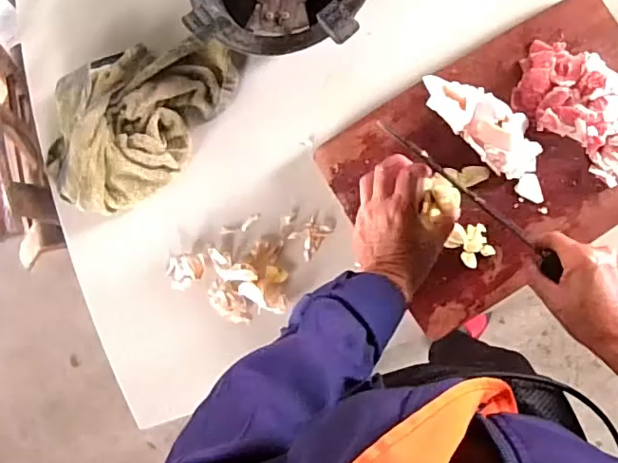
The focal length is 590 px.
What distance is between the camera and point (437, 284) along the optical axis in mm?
595

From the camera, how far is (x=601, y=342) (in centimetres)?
41.2

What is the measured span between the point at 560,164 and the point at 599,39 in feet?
0.476

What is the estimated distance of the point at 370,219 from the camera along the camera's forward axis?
21.44 inches

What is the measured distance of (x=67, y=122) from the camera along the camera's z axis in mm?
638

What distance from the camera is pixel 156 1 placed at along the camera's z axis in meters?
0.664

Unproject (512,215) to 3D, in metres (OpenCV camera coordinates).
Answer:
(0.204, -0.017, 0.566)

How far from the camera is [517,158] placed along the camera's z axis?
0.551 m

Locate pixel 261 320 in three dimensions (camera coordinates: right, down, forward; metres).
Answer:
(-0.055, 0.098, 0.649)

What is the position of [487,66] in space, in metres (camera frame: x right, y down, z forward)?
(0.178, -0.173, 0.568)

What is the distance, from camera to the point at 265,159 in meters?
0.646

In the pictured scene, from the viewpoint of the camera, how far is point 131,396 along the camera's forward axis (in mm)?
700

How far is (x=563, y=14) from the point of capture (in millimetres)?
550
